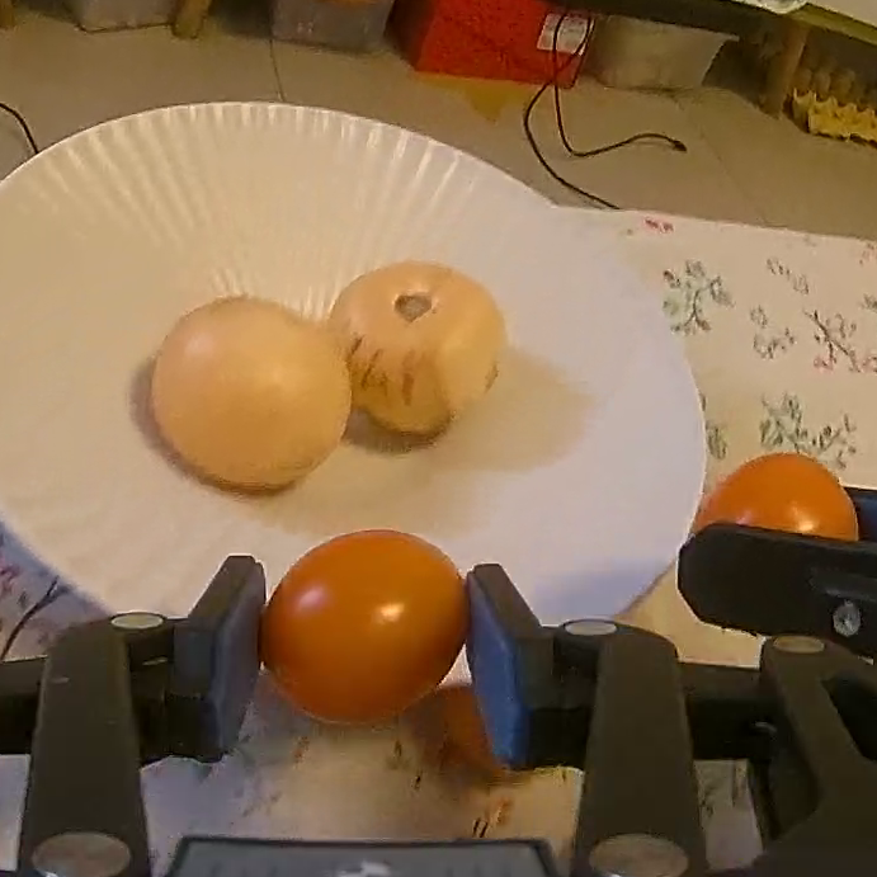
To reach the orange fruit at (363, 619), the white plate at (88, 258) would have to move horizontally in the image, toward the right.
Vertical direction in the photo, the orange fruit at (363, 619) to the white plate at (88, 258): up.
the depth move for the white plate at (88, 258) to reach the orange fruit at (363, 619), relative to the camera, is closer
